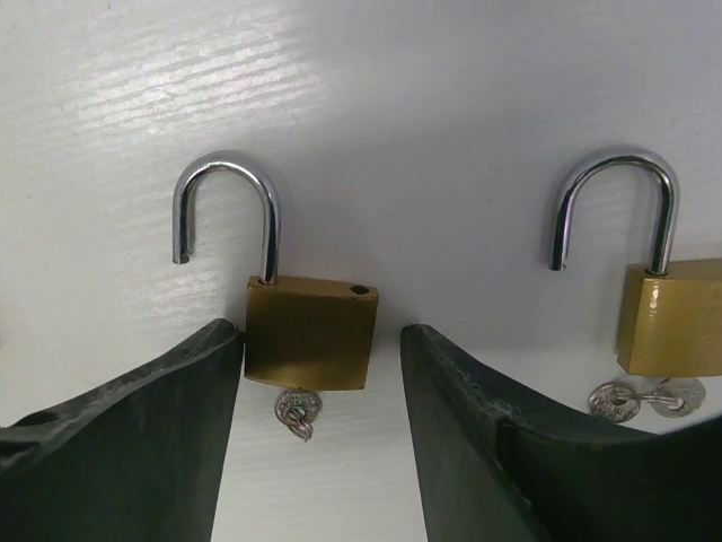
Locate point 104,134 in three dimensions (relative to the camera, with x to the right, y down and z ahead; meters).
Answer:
(-0.069, -0.037, 0.126)

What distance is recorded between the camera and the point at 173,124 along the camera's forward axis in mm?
126

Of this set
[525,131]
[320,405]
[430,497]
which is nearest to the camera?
[430,497]

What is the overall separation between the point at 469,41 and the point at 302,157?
2.00 inches

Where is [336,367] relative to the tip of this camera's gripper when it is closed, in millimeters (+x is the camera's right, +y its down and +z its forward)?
(5, 11, -4)

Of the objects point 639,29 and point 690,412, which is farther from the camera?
point 690,412

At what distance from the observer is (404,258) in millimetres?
145

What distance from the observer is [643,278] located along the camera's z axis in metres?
0.140

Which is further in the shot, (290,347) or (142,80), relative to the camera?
(290,347)

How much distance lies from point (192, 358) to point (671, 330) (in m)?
0.133

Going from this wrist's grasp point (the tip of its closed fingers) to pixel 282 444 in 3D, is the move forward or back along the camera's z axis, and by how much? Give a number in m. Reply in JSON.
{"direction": "forward", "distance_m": 0.025}

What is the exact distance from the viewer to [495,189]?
137 millimetres

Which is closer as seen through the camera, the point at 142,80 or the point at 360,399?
the point at 142,80

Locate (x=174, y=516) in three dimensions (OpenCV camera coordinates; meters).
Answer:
(-0.033, 0.044, 0.084)

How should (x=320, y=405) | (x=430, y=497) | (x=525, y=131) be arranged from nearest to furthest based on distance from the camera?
1. (x=430, y=497)
2. (x=525, y=131)
3. (x=320, y=405)

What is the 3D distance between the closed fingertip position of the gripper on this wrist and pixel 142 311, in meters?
0.056

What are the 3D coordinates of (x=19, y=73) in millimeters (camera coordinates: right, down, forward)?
(-88, -51, 119)

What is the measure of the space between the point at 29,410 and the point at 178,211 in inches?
3.89

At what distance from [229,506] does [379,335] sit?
96 millimetres

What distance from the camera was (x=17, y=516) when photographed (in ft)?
0.150

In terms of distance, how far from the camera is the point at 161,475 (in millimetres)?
77

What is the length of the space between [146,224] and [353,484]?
120mm

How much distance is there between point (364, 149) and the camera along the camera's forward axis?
13.1 cm

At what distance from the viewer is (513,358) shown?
6.34 inches

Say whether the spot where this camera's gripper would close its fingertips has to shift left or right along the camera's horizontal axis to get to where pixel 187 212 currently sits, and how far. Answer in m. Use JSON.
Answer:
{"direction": "left", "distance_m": 0.037}

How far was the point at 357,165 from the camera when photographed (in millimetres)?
133

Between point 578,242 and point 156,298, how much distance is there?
12.8 centimetres
